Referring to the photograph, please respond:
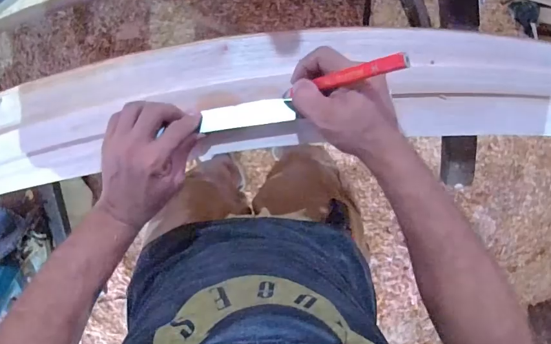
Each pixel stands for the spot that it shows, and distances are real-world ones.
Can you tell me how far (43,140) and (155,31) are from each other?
815 millimetres

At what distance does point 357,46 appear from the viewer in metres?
0.431

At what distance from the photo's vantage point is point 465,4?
0.453 metres

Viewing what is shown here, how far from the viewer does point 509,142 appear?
1287 mm

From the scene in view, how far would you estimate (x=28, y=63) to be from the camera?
1146 millimetres

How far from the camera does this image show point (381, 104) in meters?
0.359

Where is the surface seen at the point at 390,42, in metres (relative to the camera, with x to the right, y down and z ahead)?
(0.130, -0.155, 0.434)

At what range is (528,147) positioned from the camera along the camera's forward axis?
129.1 centimetres

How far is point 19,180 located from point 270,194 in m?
0.440

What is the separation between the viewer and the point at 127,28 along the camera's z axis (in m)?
1.146

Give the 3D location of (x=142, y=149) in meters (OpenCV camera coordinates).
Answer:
(-0.125, -0.024, 0.366)

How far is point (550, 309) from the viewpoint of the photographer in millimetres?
1404

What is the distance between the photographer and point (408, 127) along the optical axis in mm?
472

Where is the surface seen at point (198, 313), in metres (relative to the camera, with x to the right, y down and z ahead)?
(-0.059, 0.106, 0.283)
